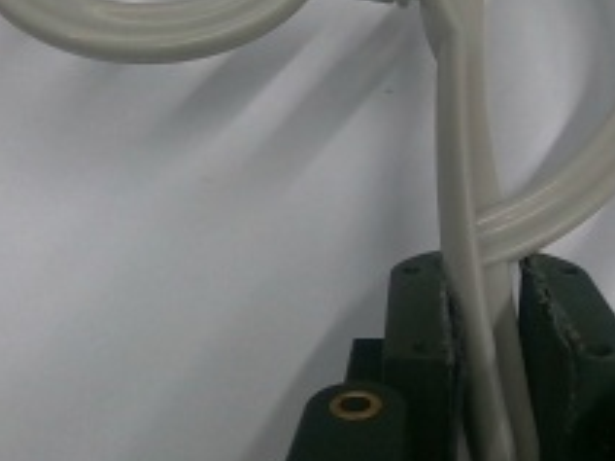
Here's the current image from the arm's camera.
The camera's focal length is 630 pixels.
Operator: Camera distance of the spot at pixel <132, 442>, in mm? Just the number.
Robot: 121
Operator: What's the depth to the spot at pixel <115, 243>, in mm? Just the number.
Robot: 142
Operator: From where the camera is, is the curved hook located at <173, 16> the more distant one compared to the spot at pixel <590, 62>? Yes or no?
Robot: No
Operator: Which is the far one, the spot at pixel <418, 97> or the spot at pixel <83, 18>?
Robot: spot at pixel <418, 97>
